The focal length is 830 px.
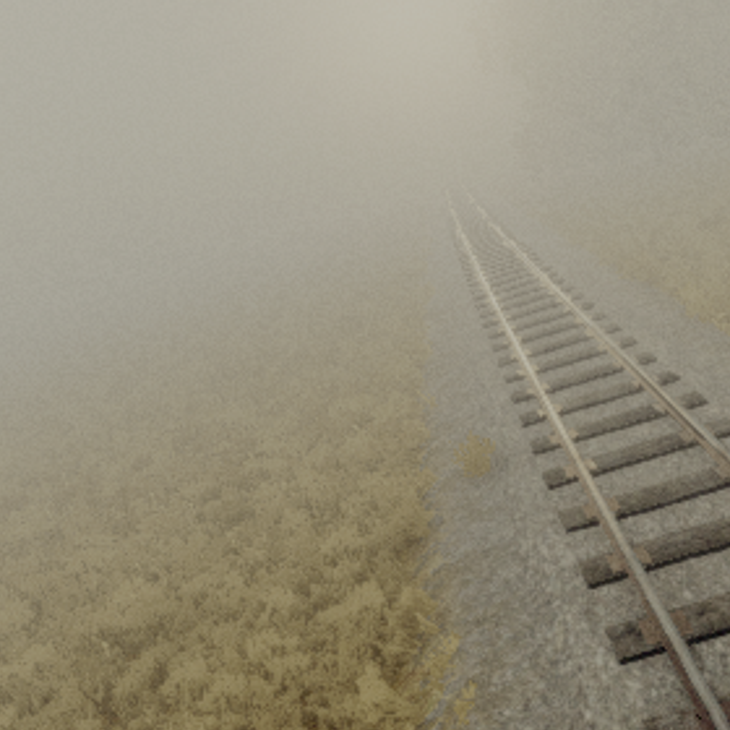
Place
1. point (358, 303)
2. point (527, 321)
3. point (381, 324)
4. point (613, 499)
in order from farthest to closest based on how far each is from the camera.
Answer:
1. point (358, 303)
2. point (381, 324)
3. point (527, 321)
4. point (613, 499)

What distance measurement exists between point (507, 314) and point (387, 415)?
19.1 feet

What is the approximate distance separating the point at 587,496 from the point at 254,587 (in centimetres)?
448

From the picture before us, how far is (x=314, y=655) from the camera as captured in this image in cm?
949

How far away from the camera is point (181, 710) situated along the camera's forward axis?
9172mm

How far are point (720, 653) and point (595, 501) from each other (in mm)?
2805

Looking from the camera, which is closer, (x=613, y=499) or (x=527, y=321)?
(x=613, y=499)

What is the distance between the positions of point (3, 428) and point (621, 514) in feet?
85.0

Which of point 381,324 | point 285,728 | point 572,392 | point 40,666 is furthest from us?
point 381,324

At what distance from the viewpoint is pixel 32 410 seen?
31.5 metres

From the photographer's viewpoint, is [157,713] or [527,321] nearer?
[157,713]

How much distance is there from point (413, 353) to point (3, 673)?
12.1m

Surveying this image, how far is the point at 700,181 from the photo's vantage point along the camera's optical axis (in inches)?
1309

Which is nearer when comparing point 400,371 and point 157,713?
point 157,713

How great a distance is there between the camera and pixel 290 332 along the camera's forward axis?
3082cm

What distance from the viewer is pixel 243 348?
98.7ft

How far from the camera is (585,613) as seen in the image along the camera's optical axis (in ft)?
25.3
